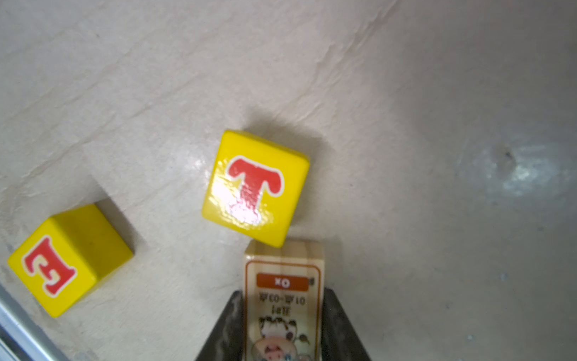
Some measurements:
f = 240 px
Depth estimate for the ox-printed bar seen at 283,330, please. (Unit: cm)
about 8.6 cm
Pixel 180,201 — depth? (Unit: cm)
about 9.9 cm
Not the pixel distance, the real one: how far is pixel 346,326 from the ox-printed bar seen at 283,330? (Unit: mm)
about 24 mm
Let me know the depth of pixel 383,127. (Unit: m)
about 0.087 m
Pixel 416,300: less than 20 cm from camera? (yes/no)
yes
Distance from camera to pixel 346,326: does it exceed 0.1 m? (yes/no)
no
